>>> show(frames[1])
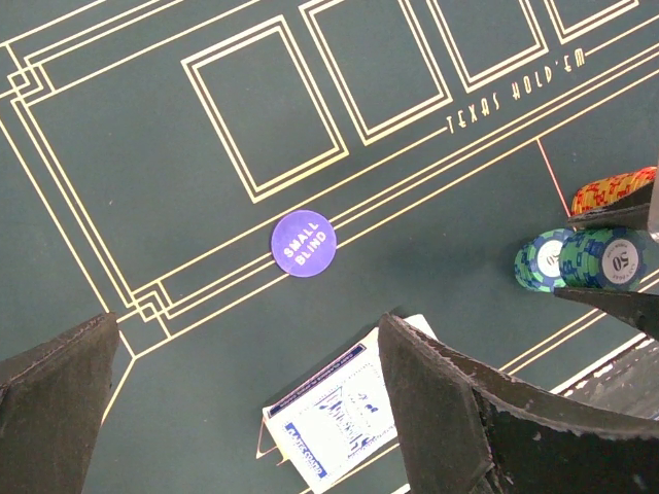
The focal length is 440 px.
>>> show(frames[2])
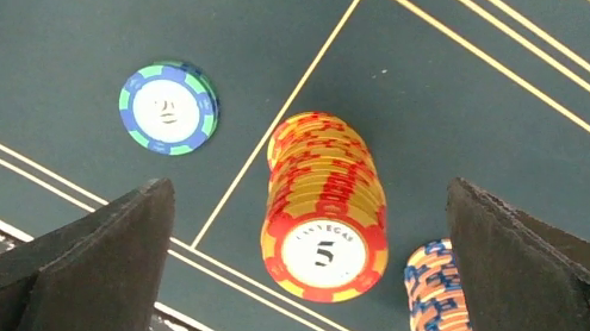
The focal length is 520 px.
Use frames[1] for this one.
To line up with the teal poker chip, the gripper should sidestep right.
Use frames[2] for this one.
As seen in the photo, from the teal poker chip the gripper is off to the right.
